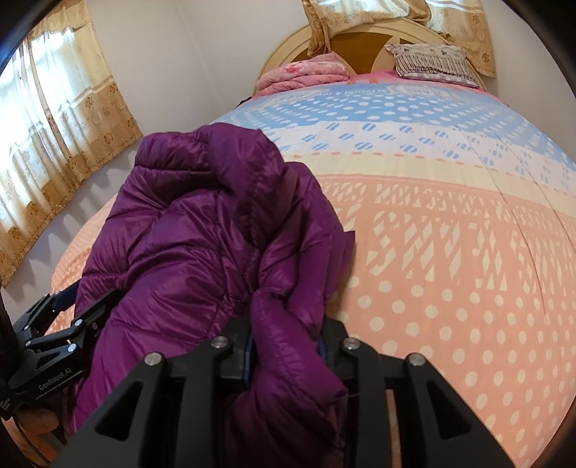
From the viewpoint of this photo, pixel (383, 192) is 21.7 cm away.
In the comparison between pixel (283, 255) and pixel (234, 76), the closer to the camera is pixel (283, 255).
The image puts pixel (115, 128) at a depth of 105.2 cm.
